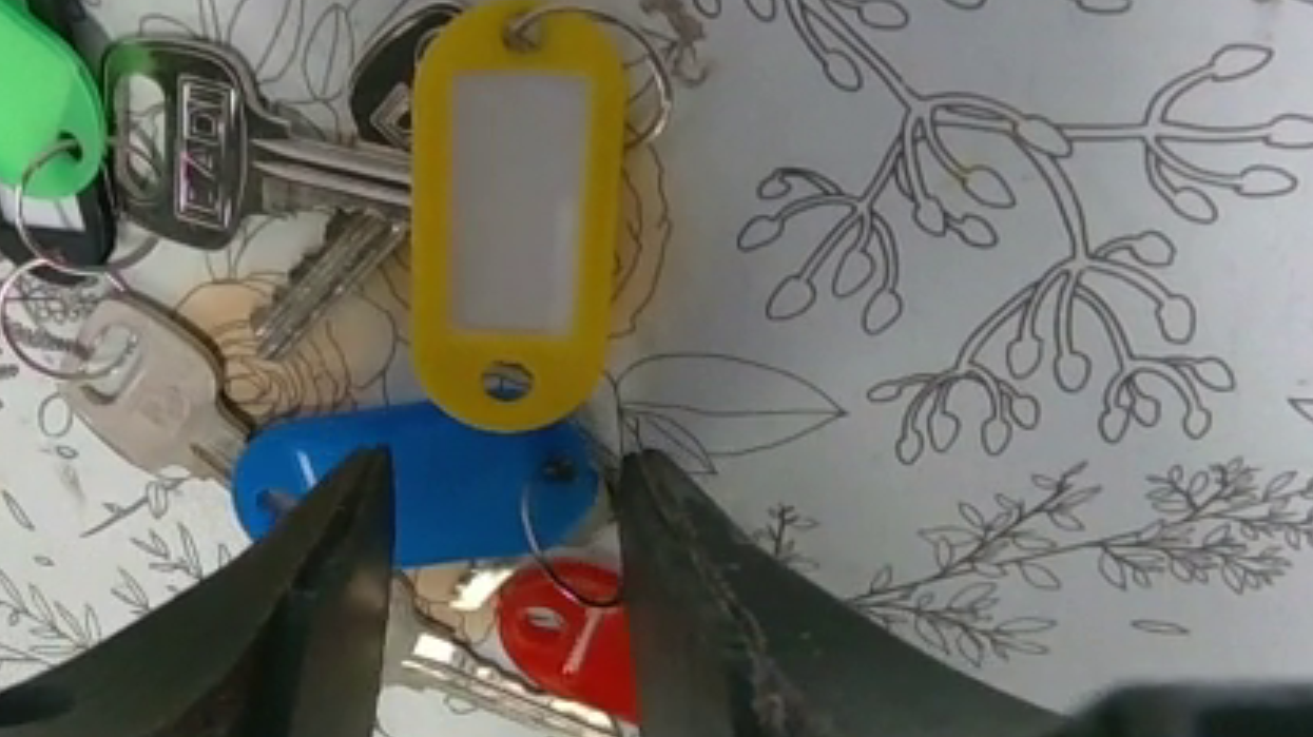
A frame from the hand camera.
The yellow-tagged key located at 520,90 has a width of 0.021 m.
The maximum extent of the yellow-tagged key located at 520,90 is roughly 0.047 m.
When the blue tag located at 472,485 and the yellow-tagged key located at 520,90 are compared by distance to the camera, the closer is the yellow-tagged key.
